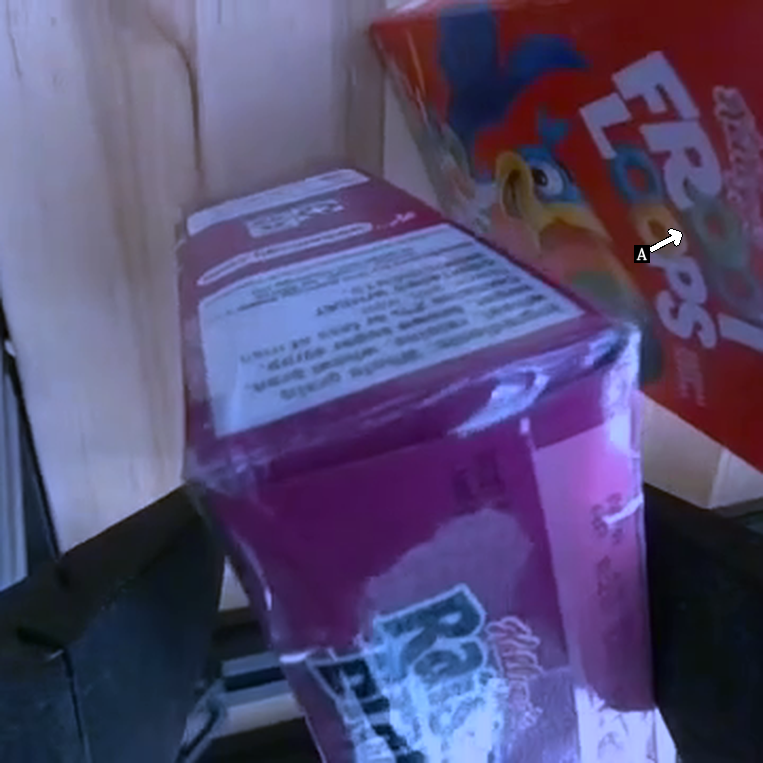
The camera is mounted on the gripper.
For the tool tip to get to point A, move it 3.2 cm to the right, 4.2 cm up and 0.4 cm back.
